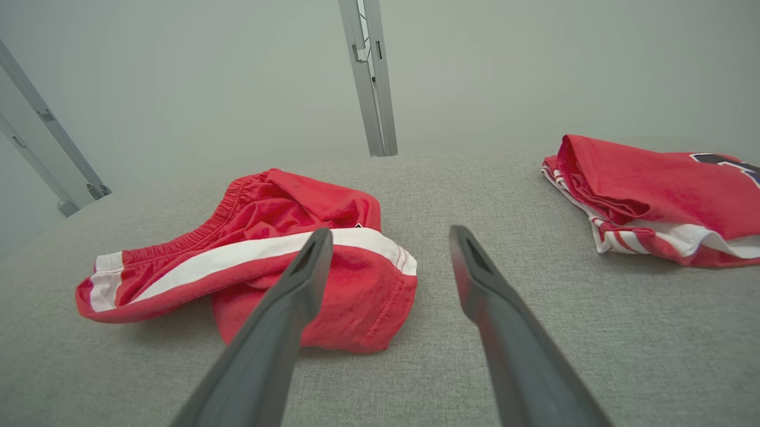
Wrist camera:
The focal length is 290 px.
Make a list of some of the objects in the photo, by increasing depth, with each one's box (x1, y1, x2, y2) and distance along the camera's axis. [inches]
- folded red jersey: [542, 135, 760, 267]; 8.6 in
- folded red jersey: [75, 169, 417, 353]; 11.9 in

